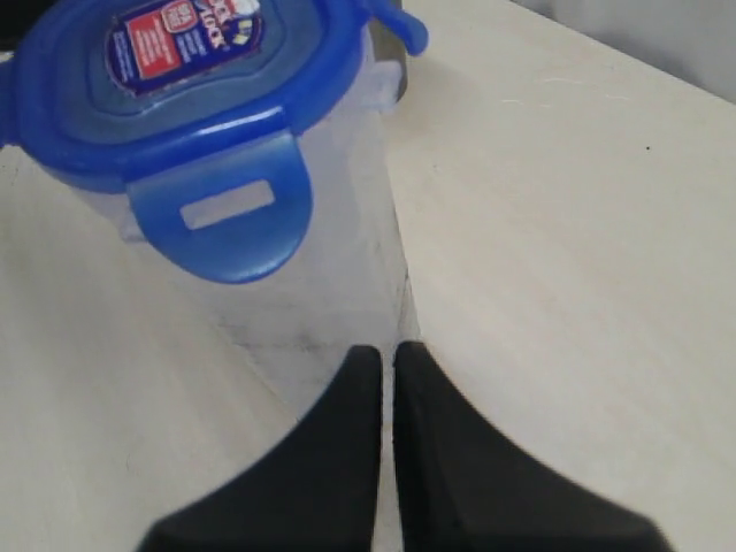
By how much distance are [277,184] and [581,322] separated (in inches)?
8.04

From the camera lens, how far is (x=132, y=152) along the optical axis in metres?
0.11

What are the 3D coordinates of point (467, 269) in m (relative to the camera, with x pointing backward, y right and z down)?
(-0.299, 0.053, 0.008)

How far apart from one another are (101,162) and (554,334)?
21.9cm

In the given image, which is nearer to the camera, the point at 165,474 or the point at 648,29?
the point at 165,474

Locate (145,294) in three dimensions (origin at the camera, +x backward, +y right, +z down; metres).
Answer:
(-0.329, -0.128, 0.024)

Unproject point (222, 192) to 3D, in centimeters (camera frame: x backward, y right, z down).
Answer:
(-10.8, -2.7, -1.2)

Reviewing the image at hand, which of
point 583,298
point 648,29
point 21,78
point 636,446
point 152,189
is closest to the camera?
point 152,189

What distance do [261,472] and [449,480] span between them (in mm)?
22

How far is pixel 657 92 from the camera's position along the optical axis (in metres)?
0.35

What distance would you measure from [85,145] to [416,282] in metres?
0.21

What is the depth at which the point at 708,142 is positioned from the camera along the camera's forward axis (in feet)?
1.05

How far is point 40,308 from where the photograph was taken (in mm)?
338

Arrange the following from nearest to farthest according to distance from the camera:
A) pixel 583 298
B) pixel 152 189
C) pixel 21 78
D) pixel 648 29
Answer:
1. pixel 152 189
2. pixel 21 78
3. pixel 583 298
4. pixel 648 29

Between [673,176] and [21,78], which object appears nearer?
[21,78]

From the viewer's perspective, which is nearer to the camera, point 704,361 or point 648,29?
point 704,361

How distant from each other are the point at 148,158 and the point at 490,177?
25.7 centimetres

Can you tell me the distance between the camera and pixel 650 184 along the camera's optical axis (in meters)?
0.31

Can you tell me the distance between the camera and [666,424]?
0.23 meters

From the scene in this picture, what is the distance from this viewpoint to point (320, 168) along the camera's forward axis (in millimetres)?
126

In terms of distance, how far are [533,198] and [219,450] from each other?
0.691 feet

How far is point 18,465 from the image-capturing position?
0.28 m

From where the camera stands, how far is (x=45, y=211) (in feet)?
1.29
